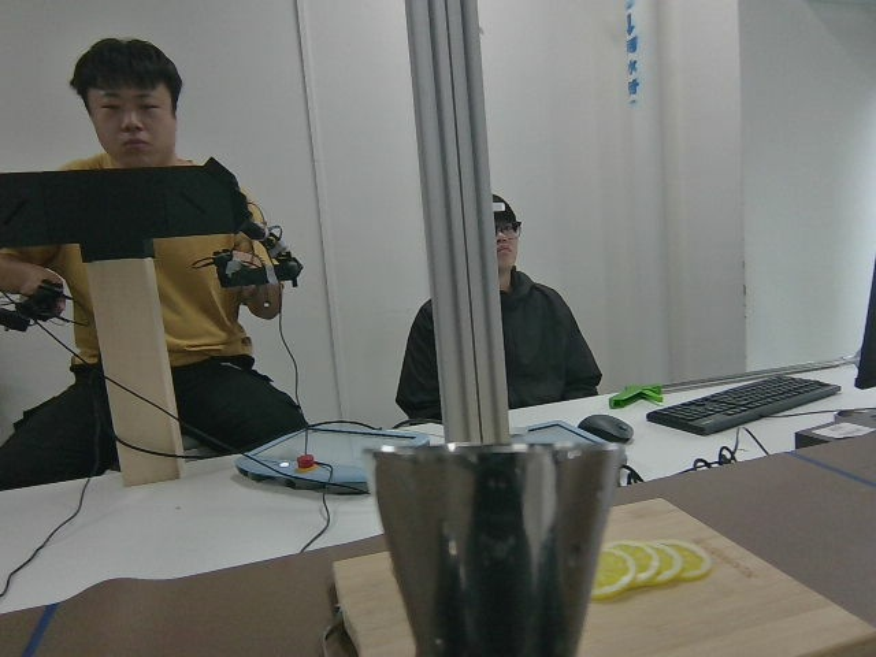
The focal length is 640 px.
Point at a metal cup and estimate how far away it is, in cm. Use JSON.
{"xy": [494, 527], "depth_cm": 15.2}
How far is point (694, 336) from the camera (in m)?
2.54
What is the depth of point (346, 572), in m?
0.53
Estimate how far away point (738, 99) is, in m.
2.22
